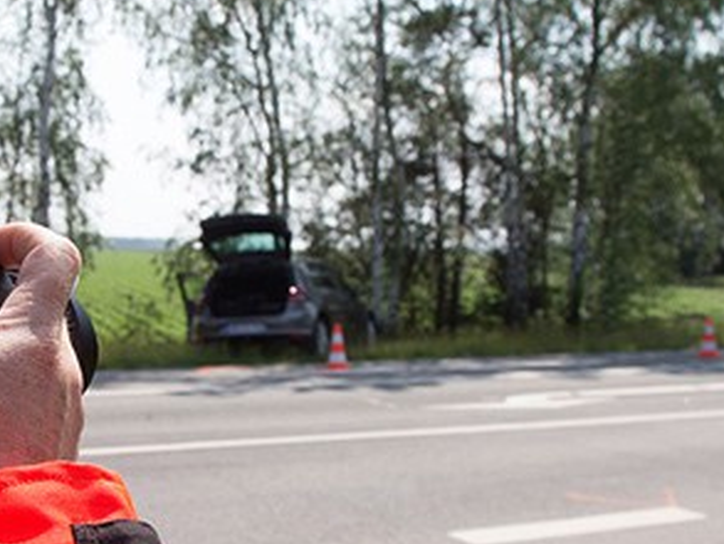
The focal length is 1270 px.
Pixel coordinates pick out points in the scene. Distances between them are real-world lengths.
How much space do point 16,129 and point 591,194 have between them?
11386 millimetres

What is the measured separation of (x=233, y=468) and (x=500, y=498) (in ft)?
6.06

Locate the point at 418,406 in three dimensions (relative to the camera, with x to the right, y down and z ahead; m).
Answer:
(0.55, 1.34, 12.68)

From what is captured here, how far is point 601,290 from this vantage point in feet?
88.5

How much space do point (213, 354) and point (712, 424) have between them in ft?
27.3

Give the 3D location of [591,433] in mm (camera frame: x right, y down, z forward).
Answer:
(1965, 1408, 11227)

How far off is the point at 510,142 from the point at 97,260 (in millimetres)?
8566

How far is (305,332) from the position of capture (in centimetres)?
1871

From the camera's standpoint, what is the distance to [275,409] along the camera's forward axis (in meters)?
12.0

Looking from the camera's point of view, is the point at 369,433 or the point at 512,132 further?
the point at 512,132

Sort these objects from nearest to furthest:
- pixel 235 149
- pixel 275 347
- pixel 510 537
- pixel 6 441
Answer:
1. pixel 6 441
2. pixel 510 537
3. pixel 275 347
4. pixel 235 149

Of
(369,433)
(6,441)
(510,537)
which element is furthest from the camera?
(369,433)

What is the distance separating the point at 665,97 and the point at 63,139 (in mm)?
11533

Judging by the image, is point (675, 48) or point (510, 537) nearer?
point (510, 537)

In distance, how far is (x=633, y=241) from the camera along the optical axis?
27043mm

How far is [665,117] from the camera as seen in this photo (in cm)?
2564

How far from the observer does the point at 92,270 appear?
22.8 meters

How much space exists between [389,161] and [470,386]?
11.1 meters

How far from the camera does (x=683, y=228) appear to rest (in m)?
28.5

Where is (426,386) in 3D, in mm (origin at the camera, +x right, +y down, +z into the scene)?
(724, 1323, 14713)

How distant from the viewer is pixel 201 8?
23.7 meters

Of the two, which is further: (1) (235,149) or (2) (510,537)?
(1) (235,149)

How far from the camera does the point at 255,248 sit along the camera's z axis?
19154mm
